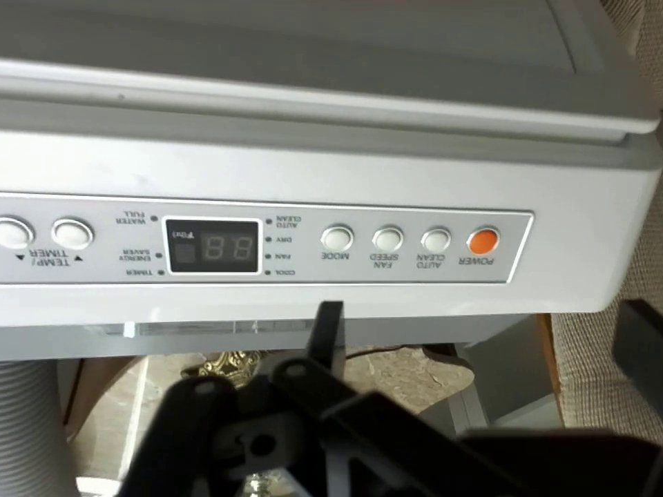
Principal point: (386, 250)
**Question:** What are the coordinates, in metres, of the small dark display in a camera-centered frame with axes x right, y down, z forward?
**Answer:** -0.080, -0.002, 0.234

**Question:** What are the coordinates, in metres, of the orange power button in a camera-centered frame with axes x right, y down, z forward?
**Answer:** 0.051, -0.006, 0.264

